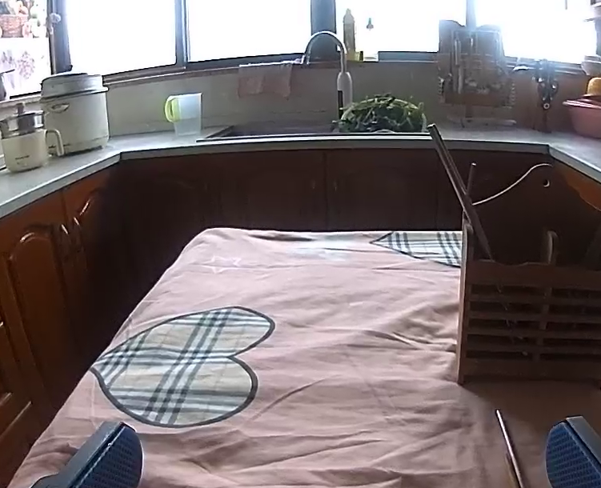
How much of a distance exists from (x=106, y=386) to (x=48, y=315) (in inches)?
37.79

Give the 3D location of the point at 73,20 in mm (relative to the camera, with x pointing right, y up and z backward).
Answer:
(-1207, 1187, -2221)

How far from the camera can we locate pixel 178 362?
0.460 m

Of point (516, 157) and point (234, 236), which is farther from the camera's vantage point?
point (516, 157)

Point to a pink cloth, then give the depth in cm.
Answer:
(322, 363), 44.9 cm

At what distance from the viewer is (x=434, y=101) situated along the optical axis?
6.358ft

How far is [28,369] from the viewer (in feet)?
3.693

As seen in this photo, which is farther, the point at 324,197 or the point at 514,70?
the point at 514,70

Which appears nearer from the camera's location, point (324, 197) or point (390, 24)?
point (324, 197)

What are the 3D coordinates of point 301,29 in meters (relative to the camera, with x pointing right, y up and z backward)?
(-0.010, 0.991, -2.131)

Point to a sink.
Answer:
[274,127]

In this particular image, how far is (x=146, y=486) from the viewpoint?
0.305 meters

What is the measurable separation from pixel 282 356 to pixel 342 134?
4.037 feet

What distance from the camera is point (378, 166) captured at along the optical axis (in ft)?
4.997

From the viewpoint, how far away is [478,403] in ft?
1.241

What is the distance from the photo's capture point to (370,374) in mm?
427

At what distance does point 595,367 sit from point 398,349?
192 millimetres

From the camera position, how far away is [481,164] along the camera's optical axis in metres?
1.469

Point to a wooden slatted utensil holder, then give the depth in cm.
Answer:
(542, 315), 37.2 cm

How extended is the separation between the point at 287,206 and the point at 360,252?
0.905 metres
